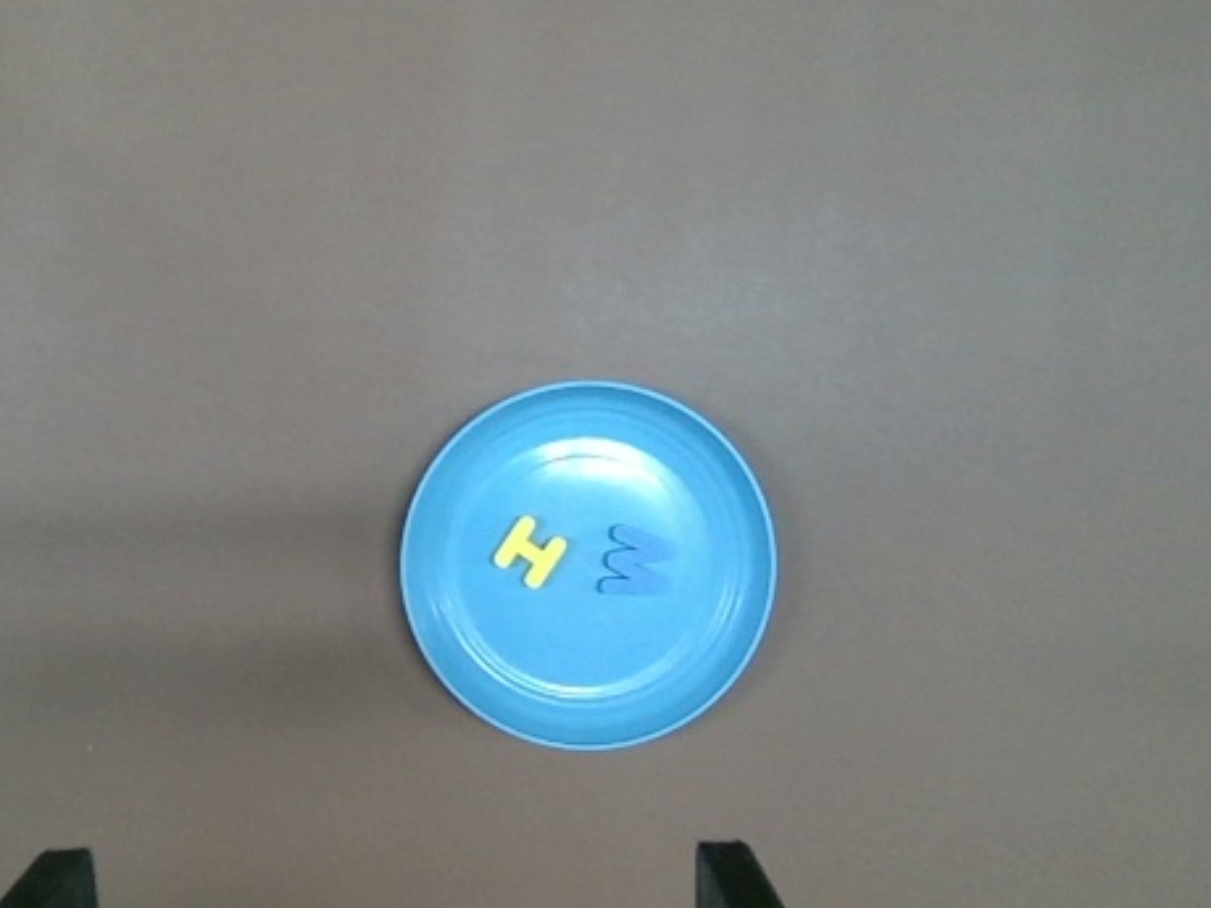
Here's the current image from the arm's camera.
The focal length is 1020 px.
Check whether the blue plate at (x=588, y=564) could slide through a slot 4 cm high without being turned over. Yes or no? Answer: yes
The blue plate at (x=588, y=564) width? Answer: 19.6 cm
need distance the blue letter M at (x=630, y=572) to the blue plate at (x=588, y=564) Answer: 2.3 cm
